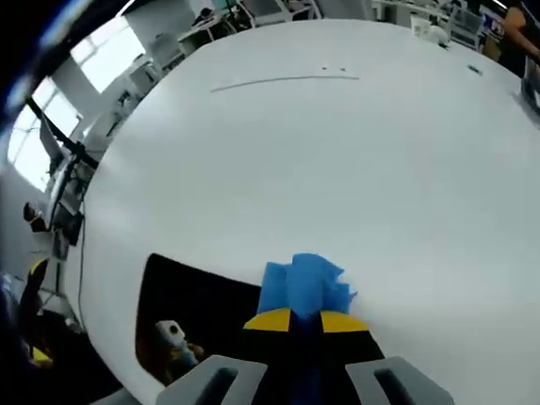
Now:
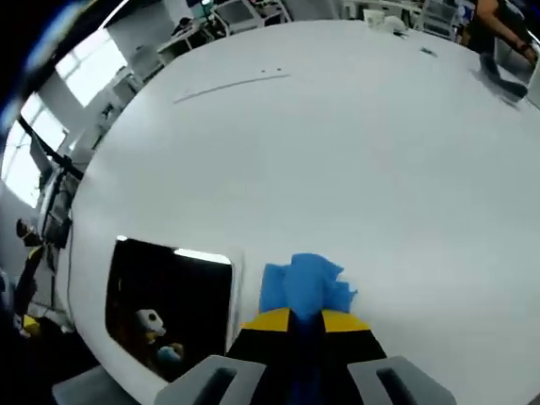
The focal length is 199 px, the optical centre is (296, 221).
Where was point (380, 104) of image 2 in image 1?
[456, 132]
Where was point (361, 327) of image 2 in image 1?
on the gripper
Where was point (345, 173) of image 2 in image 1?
[442, 210]
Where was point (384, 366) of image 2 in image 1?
on the gripper
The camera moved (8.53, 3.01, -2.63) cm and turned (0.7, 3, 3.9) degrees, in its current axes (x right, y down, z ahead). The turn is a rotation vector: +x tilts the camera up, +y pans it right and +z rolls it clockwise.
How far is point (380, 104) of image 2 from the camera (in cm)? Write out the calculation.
Same point in image 1: (456, 132)
Lens distortion: too large to triangulate
Estimated depth ≈ 22.8 cm
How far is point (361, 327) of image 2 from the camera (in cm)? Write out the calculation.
Same point in image 1: it moves with the camera, so can't triangulate
Estimated depth ≈ 8.1 cm
